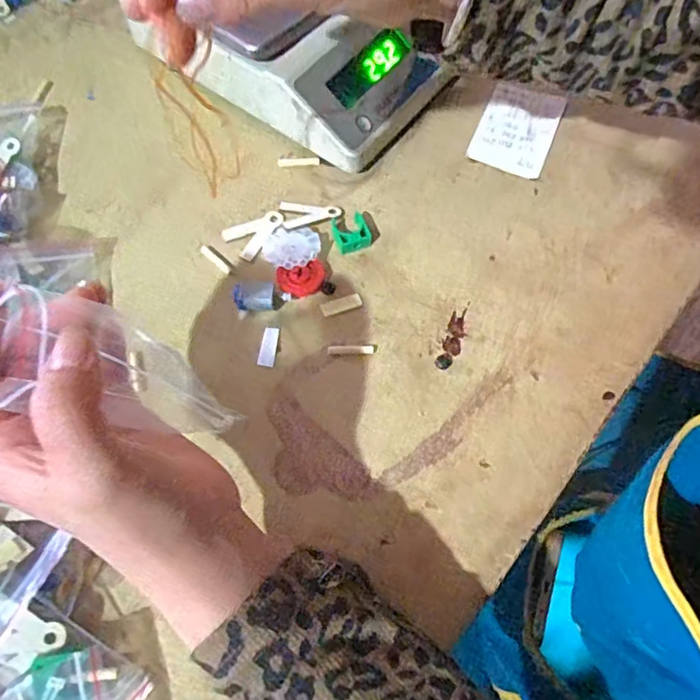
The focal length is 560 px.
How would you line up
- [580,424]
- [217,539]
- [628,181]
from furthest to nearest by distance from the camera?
[628,181], [580,424], [217,539]

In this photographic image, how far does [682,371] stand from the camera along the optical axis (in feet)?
1.599

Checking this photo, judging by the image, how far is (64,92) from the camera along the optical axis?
46.8cm

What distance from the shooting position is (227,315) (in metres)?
0.383

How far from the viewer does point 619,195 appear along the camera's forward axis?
0.433 meters

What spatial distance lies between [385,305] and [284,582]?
0.202 meters

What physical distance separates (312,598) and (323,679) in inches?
1.22

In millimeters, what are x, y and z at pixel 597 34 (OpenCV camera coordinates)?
(119, -151, 269)

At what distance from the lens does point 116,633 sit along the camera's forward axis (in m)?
0.300

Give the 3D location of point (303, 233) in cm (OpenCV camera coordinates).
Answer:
(-3.3, -8.3, 40.2)

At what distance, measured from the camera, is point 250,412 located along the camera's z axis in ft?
1.158

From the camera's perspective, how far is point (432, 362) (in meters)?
0.370

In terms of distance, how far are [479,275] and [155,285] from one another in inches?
9.01

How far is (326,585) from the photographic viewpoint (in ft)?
0.830

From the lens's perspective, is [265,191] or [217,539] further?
[265,191]

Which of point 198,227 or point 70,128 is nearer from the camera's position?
point 198,227

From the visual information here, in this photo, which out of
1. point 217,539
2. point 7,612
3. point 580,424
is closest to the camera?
point 217,539

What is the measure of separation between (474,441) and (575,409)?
69mm

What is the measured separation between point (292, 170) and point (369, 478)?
244 mm

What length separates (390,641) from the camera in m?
0.251

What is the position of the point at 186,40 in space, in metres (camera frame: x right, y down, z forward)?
(-0.067, -0.126, 0.228)

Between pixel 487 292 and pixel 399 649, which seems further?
pixel 487 292

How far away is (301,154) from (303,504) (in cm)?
26.6
